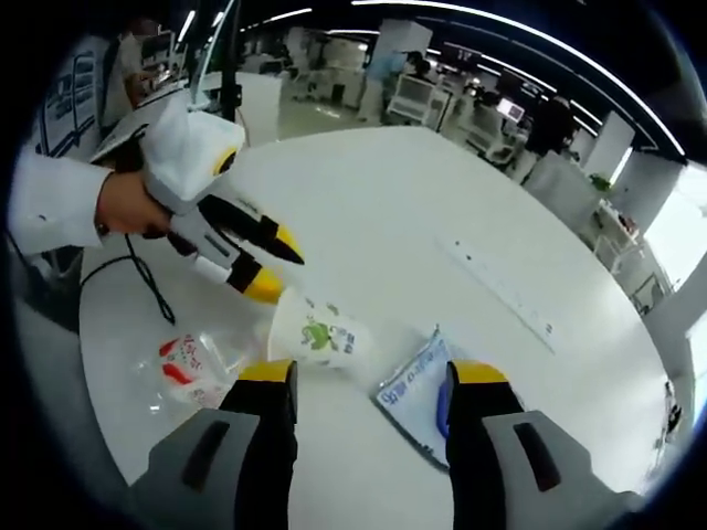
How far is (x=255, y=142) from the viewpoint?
5.419 ft

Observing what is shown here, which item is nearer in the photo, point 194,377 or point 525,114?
point 194,377

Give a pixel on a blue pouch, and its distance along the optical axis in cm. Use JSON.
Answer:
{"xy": [411, 389], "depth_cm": 20.5}

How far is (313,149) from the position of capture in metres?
0.505

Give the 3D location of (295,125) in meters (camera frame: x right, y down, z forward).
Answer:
(-0.945, -1.747, 2.646)

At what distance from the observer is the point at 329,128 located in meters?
2.707

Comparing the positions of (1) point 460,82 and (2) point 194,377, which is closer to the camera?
(2) point 194,377

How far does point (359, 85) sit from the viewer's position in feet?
10.754

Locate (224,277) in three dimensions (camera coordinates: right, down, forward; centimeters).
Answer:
(-11.3, 1.6, 16.1)

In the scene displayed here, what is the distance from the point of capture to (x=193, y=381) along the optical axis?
4.93 inches

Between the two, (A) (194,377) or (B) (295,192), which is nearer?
(A) (194,377)

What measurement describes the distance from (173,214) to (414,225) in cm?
34.3

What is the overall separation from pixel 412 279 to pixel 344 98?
4491 mm

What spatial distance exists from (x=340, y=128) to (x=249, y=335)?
3.154m

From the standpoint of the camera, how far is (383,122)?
2948 millimetres

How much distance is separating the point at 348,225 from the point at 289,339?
0.726ft

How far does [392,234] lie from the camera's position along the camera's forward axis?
1.179 ft

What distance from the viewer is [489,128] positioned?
203.1 cm
